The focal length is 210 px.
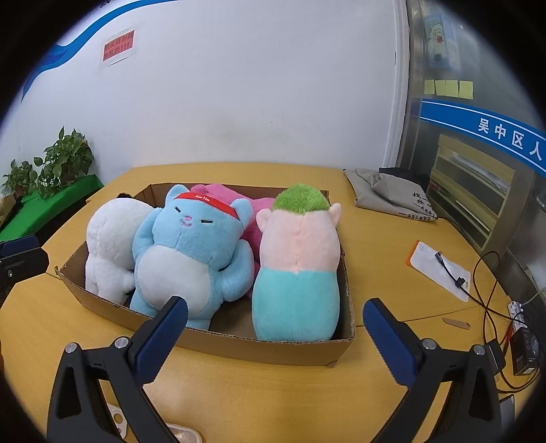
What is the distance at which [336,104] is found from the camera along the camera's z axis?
691 millimetres

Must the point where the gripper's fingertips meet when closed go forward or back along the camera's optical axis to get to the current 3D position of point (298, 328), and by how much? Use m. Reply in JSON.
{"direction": "forward", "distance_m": 0.047}

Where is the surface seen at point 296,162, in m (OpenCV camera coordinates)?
(0.094, -0.312, 0.849)

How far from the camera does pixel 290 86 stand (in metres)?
0.661

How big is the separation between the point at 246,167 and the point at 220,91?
0.351 metres

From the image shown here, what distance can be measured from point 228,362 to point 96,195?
78.8 cm

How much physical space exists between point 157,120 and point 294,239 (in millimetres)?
930

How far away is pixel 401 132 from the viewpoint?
2.357 feet

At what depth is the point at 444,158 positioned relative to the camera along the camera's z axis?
572mm

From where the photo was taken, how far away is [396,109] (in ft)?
2.175

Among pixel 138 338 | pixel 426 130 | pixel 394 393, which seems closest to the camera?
pixel 138 338

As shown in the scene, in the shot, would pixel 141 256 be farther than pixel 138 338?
Yes

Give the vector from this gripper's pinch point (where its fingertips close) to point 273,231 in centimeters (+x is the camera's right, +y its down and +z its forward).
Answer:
(-0.2, -4.0, 8.2)

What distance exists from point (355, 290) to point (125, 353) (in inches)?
12.81

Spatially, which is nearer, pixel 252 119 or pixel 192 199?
pixel 192 199

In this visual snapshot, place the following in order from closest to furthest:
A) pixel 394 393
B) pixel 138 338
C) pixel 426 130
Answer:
pixel 138 338, pixel 394 393, pixel 426 130

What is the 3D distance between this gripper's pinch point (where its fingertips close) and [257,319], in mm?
81

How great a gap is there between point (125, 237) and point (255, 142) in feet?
2.290

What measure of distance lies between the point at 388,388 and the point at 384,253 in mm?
283

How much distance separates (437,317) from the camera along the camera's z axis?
0.843 feet

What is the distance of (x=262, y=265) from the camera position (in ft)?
0.716

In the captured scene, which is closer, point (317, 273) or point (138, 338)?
point (138, 338)

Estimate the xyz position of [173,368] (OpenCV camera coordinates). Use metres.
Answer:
(-0.125, 0.165, 0.197)

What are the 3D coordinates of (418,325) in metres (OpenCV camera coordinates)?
(0.227, 0.143, 0.249)

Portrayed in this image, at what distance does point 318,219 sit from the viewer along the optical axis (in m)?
0.203

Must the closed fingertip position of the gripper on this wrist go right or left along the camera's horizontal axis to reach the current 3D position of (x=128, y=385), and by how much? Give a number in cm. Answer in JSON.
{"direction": "left", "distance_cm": 4.8}

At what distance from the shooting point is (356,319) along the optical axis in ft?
0.884
